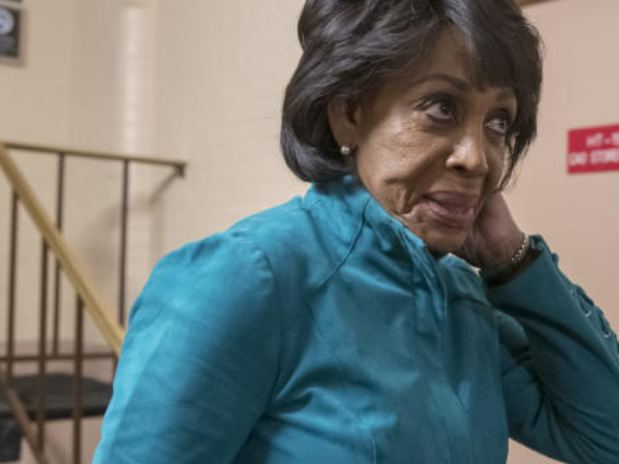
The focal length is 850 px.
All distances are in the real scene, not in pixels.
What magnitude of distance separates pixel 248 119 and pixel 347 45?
8.73ft

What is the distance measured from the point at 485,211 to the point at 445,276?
81mm

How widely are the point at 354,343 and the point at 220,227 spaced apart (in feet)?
9.10

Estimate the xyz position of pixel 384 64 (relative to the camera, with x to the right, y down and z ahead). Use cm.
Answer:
(7, -16, 81)

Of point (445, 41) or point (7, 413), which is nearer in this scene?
point (445, 41)

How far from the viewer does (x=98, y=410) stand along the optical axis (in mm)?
3360

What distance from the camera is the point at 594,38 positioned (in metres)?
2.35

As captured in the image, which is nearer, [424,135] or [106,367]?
[424,135]

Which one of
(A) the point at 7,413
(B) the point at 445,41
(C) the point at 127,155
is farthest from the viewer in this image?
(C) the point at 127,155

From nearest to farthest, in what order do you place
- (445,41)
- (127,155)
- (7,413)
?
(445,41)
(7,413)
(127,155)

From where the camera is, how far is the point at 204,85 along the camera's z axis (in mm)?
3719

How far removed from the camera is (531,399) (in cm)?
95

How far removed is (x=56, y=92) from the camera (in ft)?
14.8

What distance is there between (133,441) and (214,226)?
2875 millimetres

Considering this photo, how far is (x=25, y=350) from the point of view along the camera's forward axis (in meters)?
4.29

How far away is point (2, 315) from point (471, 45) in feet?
12.8

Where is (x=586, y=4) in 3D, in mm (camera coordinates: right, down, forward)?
(797, -659, 2385)

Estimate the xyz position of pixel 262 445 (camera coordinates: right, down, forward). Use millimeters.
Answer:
(-39, 185, 751)

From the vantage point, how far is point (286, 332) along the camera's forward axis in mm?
748

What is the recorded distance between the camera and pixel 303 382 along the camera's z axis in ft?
2.46

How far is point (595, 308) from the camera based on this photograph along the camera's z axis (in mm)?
958

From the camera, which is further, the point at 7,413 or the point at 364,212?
the point at 7,413

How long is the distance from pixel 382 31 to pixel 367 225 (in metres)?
0.18
